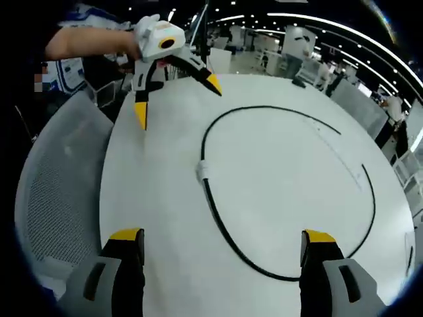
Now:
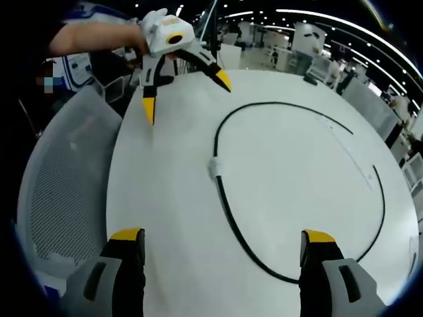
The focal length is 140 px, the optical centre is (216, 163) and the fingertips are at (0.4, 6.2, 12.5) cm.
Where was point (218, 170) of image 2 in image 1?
[204, 172]
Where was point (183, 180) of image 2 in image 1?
[172, 183]
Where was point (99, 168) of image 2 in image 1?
[92, 172]
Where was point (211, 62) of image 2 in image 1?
[201, 67]
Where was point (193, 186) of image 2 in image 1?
[181, 189]
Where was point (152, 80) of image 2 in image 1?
[144, 85]
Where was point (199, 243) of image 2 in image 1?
[189, 245]
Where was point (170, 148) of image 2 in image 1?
[161, 153]
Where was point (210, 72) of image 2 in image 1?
[200, 77]
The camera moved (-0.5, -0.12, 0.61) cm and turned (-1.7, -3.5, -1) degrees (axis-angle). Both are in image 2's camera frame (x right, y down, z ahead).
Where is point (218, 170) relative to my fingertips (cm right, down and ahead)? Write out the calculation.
Same point in image 1: (204, 172)
Lens distortion: small
Without the rotation = (204, 172) rotated by (1.7, 3.5, 1) degrees = (212, 168)
Shift in x = 212 - 218 = -6 px, too small to triangulate
Estimated depth: about 21.8 cm
Right of the camera = (x - centre x) * depth / focal length = (218 - 216) * 21.8 / 140 = 0.3 cm
Down from the camera = (y - centre y) * depth / focal length = (170 - 163) * 21.8 / 140 = 1.1 cm
Offset = (right, down, depth) - fingertips = (0.3, 1.1, 21.8) - (0.4, 6.2, 12.5) = (-0.1, -5.1, 9.3) cm
Is that point where the fingertips would close? no
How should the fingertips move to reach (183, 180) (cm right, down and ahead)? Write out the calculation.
Same point in image 1: (172, 183)
Lens distortion: small
Without the rotation = (172, 183) rotated by (1.7, 3.5, 1) degrees = (181, 178)
Shift in x = 181 - 183 = -2 px, too small to triangulate
Estimated depth: about 21.5 cm
Right of the camera = (x - centre x) * depth / focal length = (183 - 216) * 21.5 / 140 = -5.1 cm
Down from the camera = (y - centre y) * depth / focal length = (180 - 163) * 21.5 / 140 = 2.6 cm
Offset = (right, down, depth) - fingertips = (-5.1, 2.6, 21.5) - (0.4, 6.2, 12.5) = (-5.5, -3.6, 9.0) cm
Is that point where the fingertips would close? no
